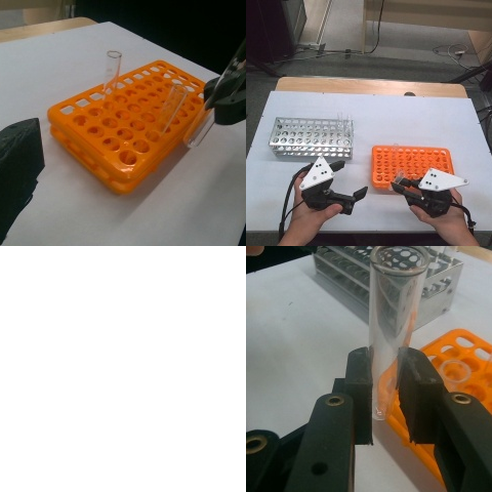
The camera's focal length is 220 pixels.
Query: What's the distance from my viewpoint to the spot at x=113, y=93 (inches)?
Result: roughly 10.3 in
Query: Give me the range from the camera to the orange tube rack located at x=122, y=128. Measure in inches.
Result: roughly 9.7 in
Query: Which is further into the scene, the spot at x=46, y=204 or the spot at x=206, y=30?
Result: the spot at x=206, y=30
Query: Is the spot at x=202, y=53 or is the spot at x=190, y=205 the farther one from the camera?
Result: the spot at x=202, y=53
Query: what is distance of the spot at x=188, y=13 to the camera
Measure in inches.
Result: roughly 41.9 in
Query: How far is the orange tube rack located at x=122, y=128 from the spot at x=190, y=205 (inches)?
Result: roughly 4.5 in
